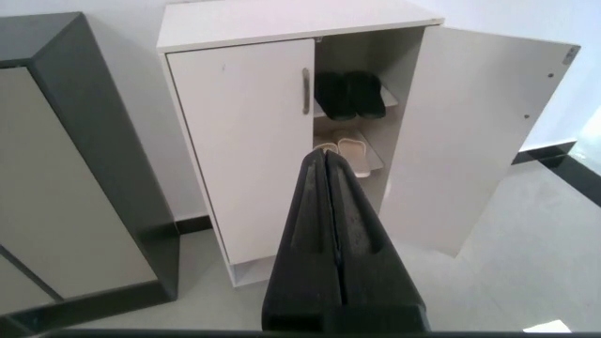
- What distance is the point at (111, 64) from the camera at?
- The camera is 742 mm from the point at (111, 64).
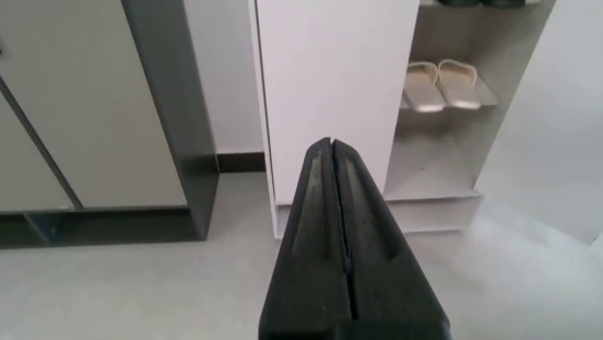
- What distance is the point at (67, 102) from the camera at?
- The camera is 632 mm from the point at (67, 102).
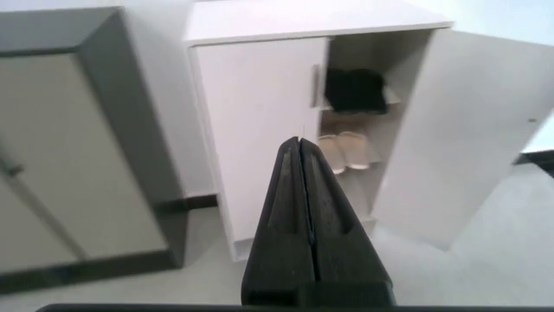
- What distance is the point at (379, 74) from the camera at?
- The camera is 763 mm from the point at (379, 74).
